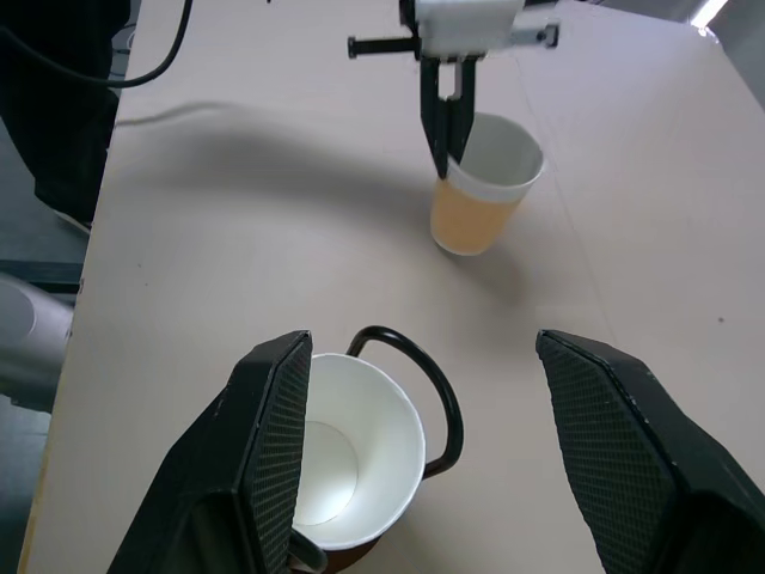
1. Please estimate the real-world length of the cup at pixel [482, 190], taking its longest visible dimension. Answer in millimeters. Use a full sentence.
Measured along its longest side, the cup at pixel [482, 190] is about 104 mm.
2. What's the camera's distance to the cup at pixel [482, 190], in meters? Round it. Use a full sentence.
Seen from the camera, the cup at pixel [482, 190] lies at a depth of 0.31 m.
